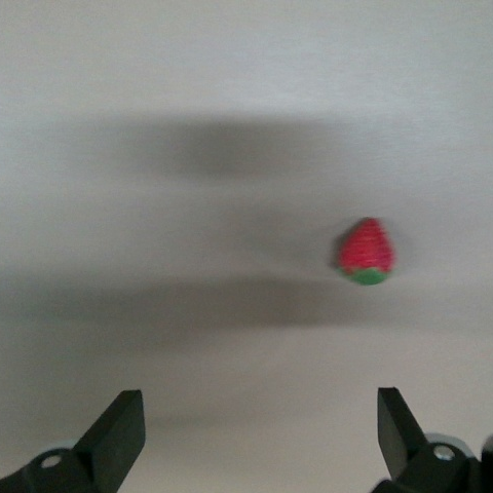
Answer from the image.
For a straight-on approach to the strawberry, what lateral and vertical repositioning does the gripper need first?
Right: 5.6 cm and up: 5.2 cm.

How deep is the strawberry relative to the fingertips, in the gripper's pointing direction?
6.3 cm.

